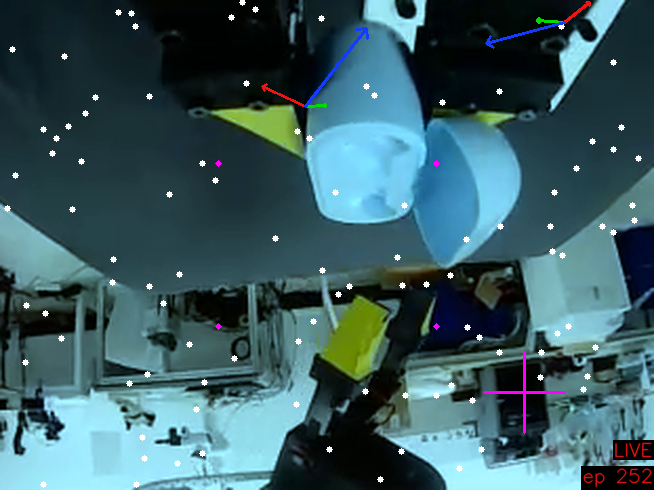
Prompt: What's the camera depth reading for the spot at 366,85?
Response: 0.09 meters

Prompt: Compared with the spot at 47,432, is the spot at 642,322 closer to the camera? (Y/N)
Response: N

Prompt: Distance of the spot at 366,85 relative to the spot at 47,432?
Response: 3.20 meters

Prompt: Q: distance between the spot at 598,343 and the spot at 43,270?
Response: 3.40 meters

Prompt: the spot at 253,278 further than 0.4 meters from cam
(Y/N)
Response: Y

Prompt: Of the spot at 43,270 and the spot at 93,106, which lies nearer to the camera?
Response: the spot at 93,106

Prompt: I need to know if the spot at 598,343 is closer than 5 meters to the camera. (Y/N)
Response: Y

